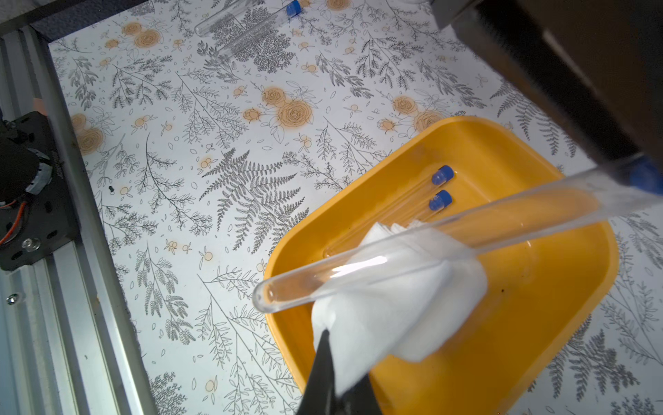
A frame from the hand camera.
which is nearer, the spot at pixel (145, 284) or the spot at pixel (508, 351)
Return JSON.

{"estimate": "spot at pixel (508, 351)"}

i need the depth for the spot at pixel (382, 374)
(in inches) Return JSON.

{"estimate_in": 7.8}

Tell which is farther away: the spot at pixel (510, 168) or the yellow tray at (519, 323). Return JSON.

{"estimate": "spot at pixel (510, 168)"}

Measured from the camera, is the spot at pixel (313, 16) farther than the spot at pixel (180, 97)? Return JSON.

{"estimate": true}

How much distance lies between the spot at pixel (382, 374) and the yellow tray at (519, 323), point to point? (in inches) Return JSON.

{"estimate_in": 4.6}

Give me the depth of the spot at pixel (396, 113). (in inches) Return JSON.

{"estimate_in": 11.6}

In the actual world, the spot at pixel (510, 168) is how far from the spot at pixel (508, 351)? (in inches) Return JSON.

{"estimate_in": 5.6}

